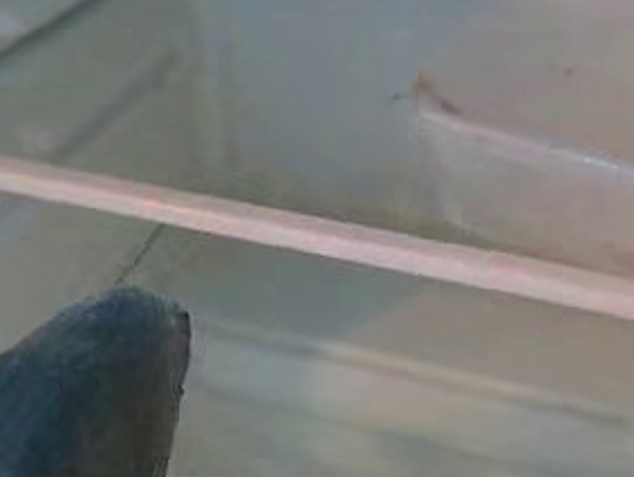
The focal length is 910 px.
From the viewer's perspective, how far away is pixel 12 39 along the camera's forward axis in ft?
1.46

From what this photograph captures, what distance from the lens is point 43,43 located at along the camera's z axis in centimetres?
46.3

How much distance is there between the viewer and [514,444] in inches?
19.08

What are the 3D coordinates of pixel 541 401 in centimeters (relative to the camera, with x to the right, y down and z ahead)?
(12.6, 9.1, 49.5)

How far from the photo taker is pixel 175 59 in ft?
1.86

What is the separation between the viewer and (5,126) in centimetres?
44.8

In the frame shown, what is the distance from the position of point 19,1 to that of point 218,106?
0.17 m

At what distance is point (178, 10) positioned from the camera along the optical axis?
550 mm

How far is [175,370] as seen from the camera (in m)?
0.10

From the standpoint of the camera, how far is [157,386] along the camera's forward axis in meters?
0.10

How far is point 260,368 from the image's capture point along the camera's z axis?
1.762ft

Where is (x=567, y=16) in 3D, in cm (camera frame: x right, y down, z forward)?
(12.9, -11.3, 45.5)

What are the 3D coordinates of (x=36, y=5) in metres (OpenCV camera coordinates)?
(-0.132, -0.111, 0.454)
